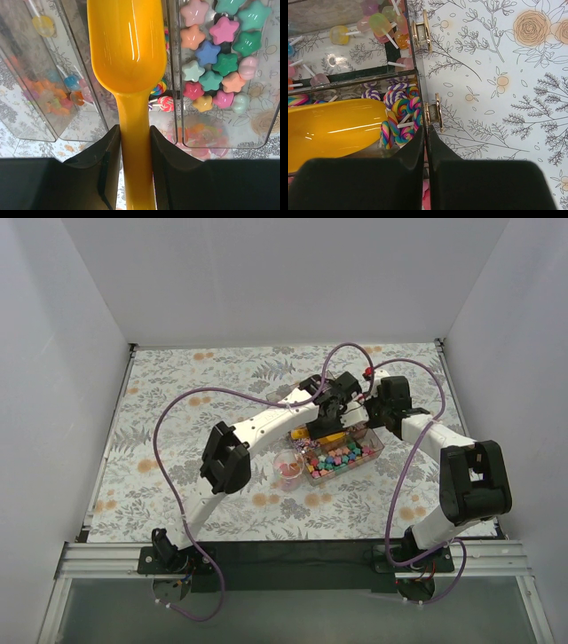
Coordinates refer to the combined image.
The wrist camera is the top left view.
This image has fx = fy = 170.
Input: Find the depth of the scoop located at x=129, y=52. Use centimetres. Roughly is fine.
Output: 15
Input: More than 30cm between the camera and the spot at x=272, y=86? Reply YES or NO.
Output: NO
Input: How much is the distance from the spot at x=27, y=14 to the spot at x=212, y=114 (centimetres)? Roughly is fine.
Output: 26
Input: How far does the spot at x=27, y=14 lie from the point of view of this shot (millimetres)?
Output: 195
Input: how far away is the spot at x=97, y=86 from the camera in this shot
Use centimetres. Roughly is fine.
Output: 23
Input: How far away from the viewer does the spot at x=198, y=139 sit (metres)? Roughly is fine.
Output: 0.22
